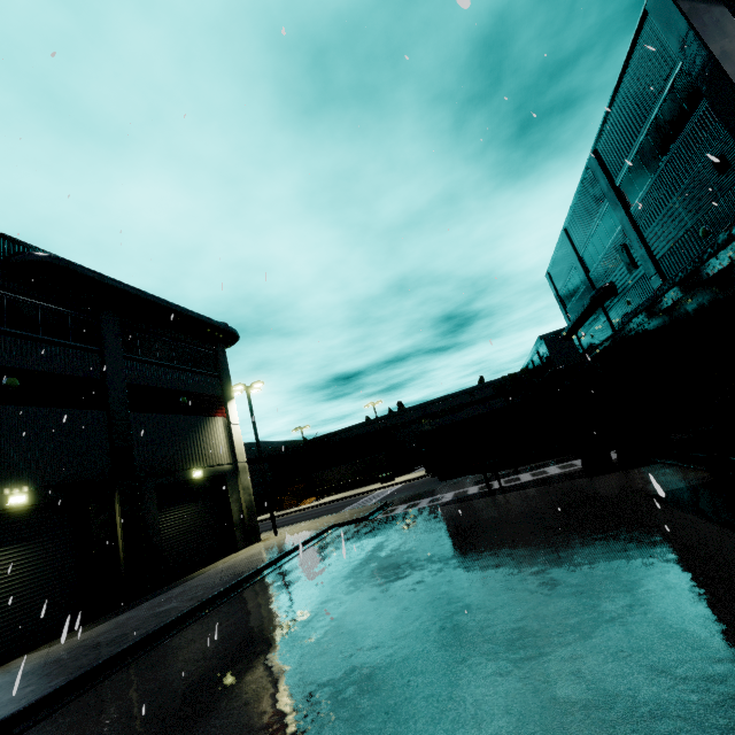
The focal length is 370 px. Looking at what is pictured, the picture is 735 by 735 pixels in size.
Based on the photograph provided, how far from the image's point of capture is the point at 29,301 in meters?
14.9

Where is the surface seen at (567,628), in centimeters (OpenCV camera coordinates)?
(268, 350, 492)

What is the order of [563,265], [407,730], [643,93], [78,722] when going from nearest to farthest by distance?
[407,730] → [78,722] → [643,93] → [563,265]

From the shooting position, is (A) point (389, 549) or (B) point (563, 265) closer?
(A) point (389, 549)

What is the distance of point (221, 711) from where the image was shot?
5.36 meters

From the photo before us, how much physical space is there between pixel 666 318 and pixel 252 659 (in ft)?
31.2

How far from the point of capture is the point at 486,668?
15.0 ft

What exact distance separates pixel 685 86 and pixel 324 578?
67.3ft

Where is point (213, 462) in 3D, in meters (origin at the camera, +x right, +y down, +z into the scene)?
(-8.96, 5.50, 21.33)

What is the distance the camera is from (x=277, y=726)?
4.64 meters

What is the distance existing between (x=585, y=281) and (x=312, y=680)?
29.0 m

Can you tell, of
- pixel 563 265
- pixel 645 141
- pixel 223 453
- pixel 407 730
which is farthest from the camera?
pixel 563 265

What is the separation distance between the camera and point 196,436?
2083cm

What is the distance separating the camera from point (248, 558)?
55.9ft

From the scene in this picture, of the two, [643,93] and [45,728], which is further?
[643,93]

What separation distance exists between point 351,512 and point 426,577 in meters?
15.9

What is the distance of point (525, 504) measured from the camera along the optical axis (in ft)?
42.4

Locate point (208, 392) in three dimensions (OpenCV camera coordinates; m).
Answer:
(-9.95, 1.55, 23.00)

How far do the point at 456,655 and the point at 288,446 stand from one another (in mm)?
65101

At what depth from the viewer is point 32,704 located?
7000 mm

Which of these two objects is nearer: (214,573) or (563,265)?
(214,573)

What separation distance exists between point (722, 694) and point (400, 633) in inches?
165

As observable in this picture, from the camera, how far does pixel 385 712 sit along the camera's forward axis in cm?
432
